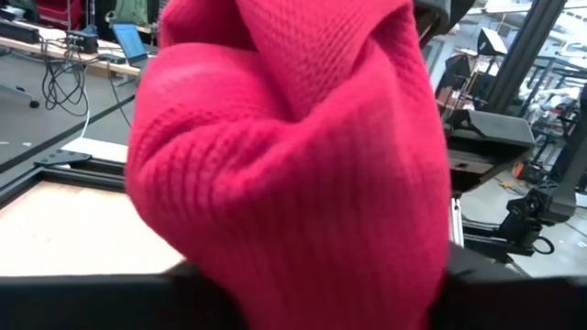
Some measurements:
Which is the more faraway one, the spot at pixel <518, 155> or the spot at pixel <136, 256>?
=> the spot at pixel <136, 256>
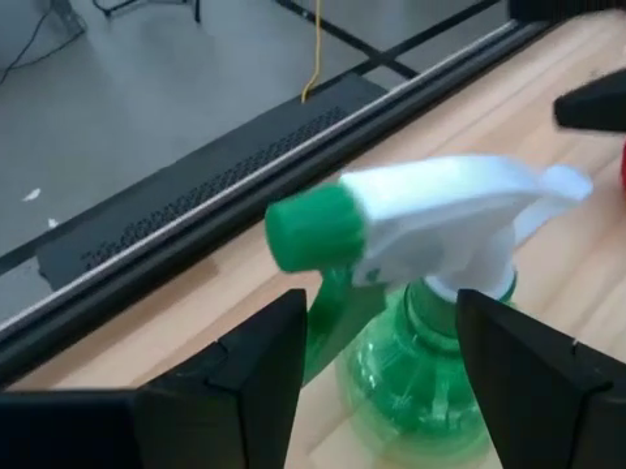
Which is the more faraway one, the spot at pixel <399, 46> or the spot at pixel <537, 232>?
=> the spot at pixel <399, 46>
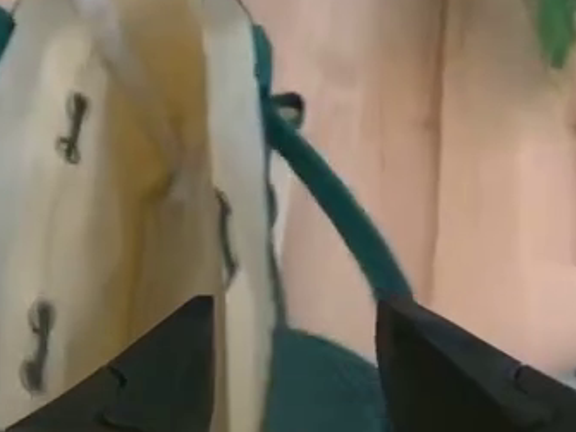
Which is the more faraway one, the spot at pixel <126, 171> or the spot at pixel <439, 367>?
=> the spot at pixel <126, 171>
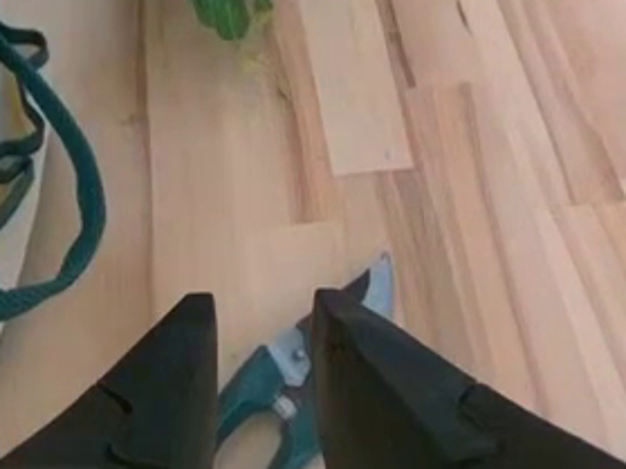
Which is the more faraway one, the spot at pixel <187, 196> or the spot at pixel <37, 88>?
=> the spot at pixel <187, 196>
